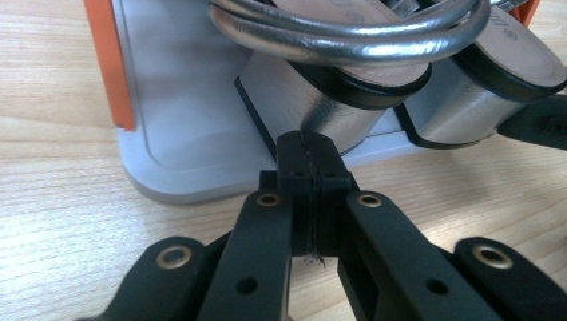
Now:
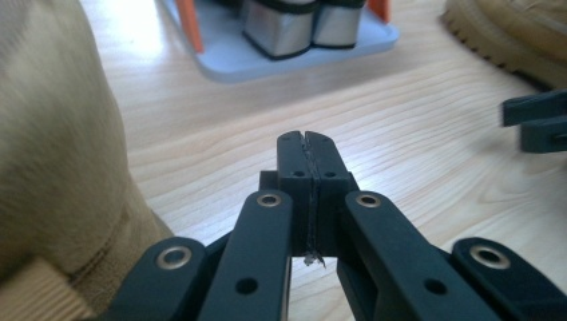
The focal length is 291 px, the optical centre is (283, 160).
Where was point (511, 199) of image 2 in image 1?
out of view
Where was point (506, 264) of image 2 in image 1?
on the gripper
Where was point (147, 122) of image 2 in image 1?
out of view
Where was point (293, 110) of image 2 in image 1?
[305, 294]
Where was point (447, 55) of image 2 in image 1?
out of view
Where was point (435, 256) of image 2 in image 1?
on the gripper
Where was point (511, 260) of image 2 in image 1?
on the gripper
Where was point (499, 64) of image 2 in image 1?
out of view
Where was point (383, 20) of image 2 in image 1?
hidden
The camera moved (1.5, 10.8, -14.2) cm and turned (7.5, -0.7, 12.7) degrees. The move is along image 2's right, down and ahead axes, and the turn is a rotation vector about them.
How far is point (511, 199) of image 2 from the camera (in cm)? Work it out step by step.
Match in image 1: out of view, so can't triangulate
Depth by eye ≈ 23.9 cm
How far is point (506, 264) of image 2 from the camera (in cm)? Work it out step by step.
Match in image 1: it moves with the camera, so can't triangulate
Depth by eye ≈ 5.6 cm
